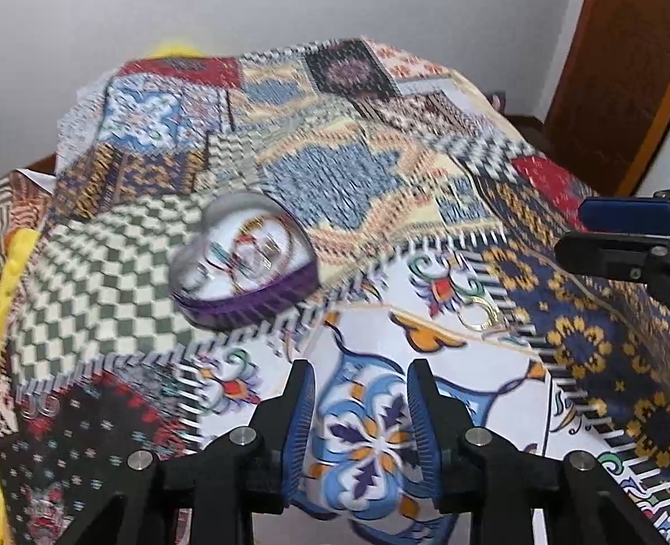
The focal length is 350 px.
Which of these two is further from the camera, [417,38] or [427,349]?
[417,38]

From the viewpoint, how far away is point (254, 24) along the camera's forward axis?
1055 mm

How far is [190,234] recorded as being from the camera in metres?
0.268

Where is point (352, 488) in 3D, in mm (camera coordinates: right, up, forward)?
(6, -90, 126)

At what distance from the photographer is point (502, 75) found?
1.552 m

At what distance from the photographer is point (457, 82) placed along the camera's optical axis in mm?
602

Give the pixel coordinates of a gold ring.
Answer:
(477, 310)

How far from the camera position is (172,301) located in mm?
234

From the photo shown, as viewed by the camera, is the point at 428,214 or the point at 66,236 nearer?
the point at 428,214

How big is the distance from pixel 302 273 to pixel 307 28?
1.332 metres

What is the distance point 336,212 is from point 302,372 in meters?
0.187

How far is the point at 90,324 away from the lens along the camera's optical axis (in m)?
0.206

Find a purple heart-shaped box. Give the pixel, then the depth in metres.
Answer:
[244, 269], 0.222 metres

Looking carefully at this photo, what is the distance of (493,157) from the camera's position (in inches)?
12.92

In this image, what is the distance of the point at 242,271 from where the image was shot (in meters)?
0.221

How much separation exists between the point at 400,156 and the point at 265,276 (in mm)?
174

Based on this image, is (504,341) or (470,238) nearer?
(504,341)

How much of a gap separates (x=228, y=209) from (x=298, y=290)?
0.089 m

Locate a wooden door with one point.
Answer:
(640, 47)

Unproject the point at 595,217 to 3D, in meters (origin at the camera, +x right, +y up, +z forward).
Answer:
(0.131, 0.029, 0.139)
